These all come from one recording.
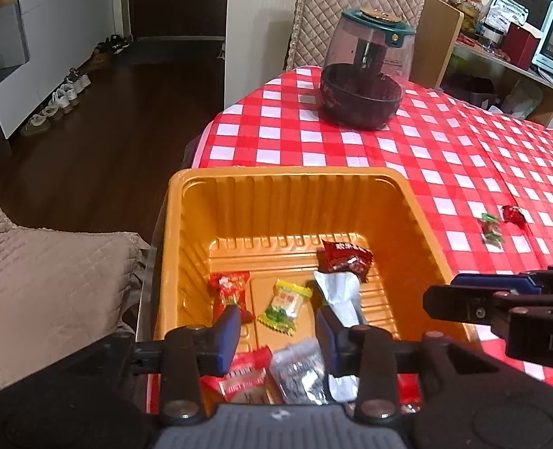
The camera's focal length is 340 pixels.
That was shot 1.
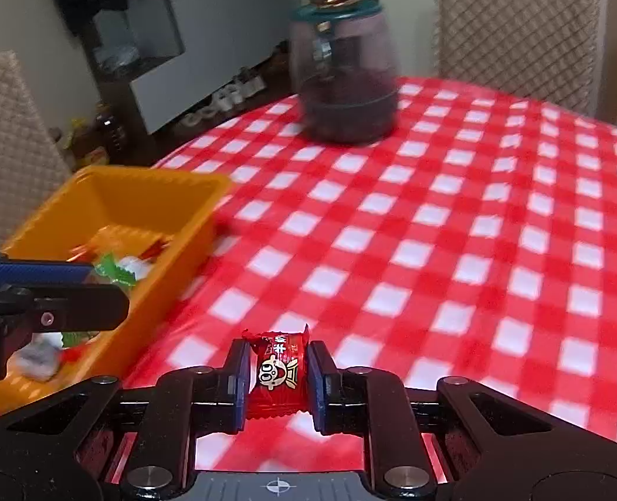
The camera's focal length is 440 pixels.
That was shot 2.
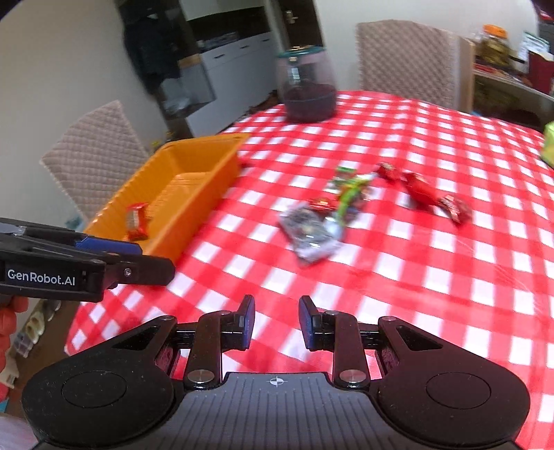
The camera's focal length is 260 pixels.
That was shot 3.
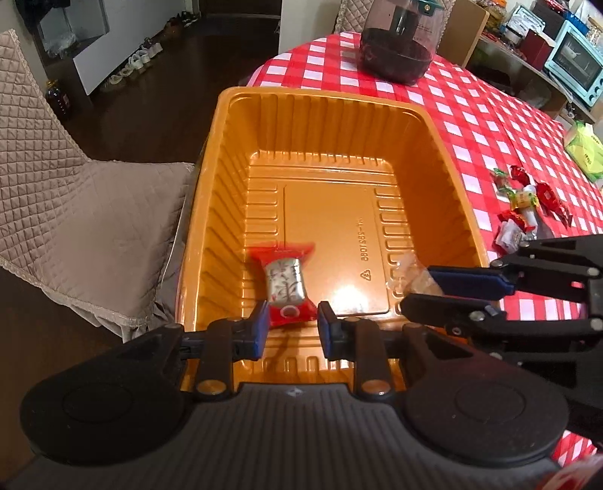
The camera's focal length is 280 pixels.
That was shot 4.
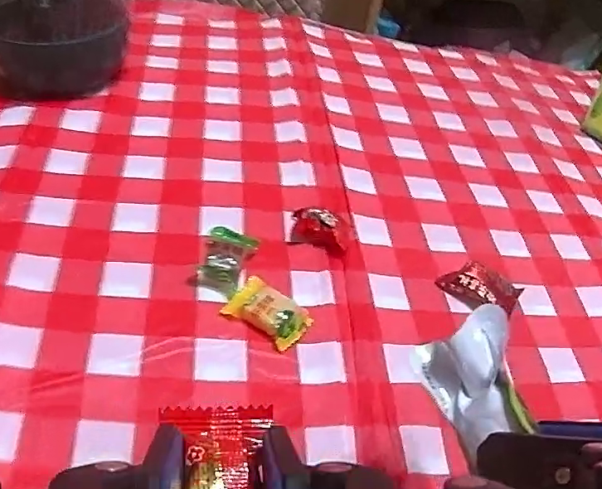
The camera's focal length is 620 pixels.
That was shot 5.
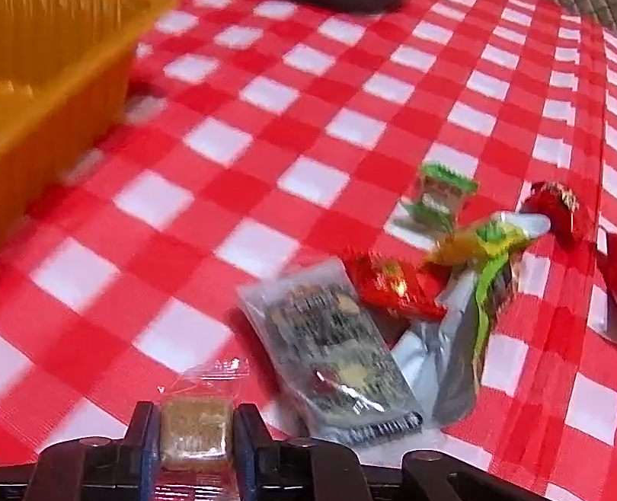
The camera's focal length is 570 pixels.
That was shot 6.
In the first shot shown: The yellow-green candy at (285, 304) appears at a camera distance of 10.5 in.
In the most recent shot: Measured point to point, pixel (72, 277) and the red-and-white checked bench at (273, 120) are 5.8 in apart.
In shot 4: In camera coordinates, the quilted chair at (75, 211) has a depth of 23.4 in.
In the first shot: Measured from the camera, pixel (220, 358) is 3.6 in away.
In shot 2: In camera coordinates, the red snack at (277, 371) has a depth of 5.1 in.
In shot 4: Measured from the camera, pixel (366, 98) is 10.0 in away.
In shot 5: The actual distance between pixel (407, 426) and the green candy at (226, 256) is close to 5.7 in.
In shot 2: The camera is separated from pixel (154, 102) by 84.0 in.
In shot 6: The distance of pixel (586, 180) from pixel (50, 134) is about 11.5 in.
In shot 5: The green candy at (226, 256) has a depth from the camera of 14.4 in.
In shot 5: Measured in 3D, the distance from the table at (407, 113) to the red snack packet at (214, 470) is 18.7 in.
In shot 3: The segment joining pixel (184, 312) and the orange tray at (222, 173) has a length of 8.3 in.
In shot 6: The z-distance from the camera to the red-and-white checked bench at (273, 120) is 12.5 in.
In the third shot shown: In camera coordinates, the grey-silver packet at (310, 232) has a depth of 11.3 in.
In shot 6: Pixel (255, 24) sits 15.6 in from the camera.
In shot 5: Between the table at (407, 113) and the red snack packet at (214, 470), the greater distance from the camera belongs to the table.
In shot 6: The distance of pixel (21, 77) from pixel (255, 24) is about 6.8 in.
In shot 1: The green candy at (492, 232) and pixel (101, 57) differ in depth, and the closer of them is the green candy at (492, 232).
